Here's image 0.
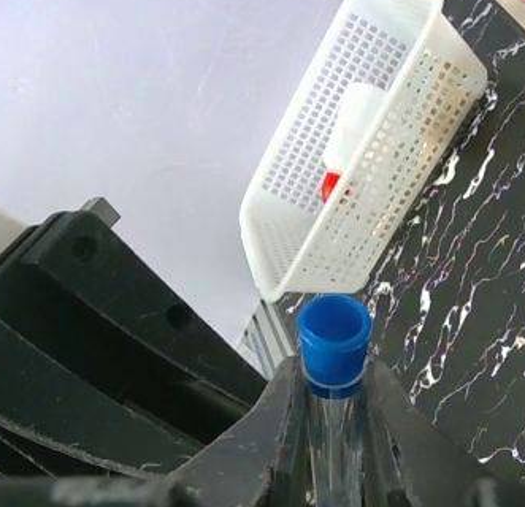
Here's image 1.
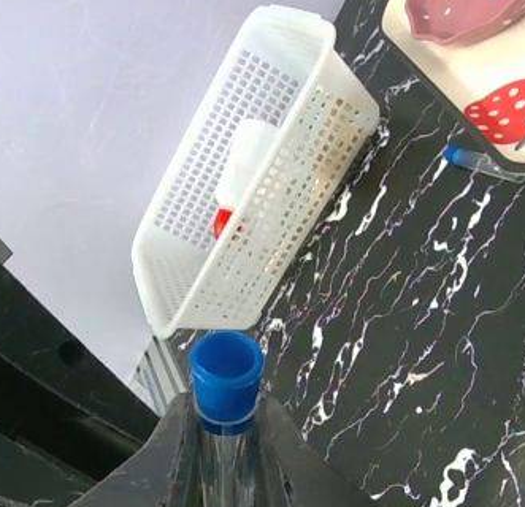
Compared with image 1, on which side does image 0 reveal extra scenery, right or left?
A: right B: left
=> B
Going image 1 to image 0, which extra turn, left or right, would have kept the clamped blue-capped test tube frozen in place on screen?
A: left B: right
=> B
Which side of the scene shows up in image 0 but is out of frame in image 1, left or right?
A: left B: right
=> A
